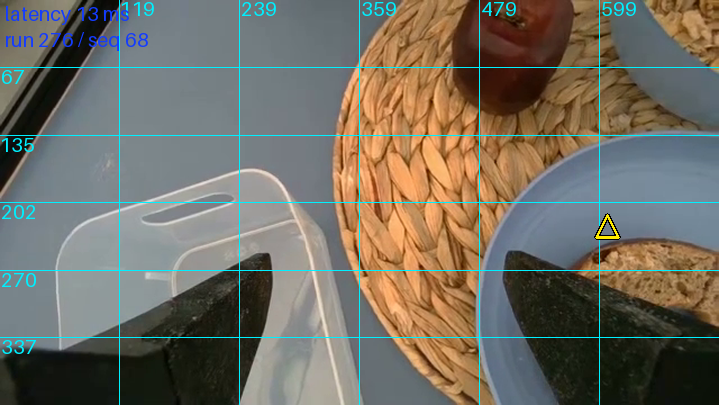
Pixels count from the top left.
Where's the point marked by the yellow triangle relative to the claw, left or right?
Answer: Right
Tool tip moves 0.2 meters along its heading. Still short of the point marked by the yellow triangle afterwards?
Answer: No
